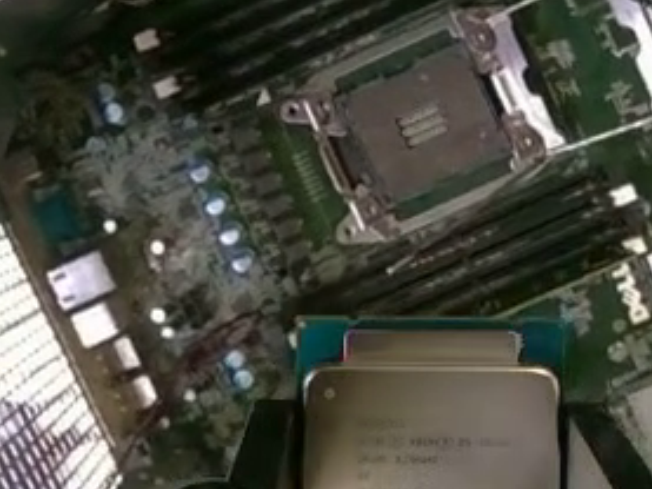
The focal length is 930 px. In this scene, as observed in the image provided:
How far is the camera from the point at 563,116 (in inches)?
14.96

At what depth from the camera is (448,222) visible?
0.389m

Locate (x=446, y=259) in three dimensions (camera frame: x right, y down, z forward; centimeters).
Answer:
(5.0, 0.6, 39.1)

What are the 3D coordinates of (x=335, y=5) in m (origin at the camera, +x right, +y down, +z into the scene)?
(0.004, -0.099, 0.378)

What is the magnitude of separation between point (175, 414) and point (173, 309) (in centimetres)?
4.6

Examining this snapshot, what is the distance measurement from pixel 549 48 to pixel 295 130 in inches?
4.38

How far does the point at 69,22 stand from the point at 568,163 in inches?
8.16

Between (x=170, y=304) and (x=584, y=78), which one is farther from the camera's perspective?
(x=170, y=304)

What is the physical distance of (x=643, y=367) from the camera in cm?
39.5

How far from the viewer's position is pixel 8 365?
1.071 feet

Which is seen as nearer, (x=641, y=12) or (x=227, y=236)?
(x=641, y=12)

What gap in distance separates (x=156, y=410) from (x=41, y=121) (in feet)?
0.433

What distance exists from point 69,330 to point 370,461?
0.245 m

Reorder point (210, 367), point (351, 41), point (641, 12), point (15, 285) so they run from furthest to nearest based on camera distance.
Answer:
1. point (210, 367)
2. point (351, 41)
3. point (15, 285)
4. point (641, 12)

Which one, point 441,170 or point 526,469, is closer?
point 526,469

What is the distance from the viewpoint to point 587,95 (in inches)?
14.87

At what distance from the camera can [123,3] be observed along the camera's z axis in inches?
14.22

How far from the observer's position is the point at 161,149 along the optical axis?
1.295 ft

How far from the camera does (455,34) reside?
376mm

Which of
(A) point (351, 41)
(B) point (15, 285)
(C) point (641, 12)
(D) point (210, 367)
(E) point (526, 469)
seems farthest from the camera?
(D) point (210, 367)

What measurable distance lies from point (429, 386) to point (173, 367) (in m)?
0.262

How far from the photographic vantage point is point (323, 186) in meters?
0.392

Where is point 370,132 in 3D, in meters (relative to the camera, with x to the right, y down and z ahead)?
(0.019, -0.047, 0.384)
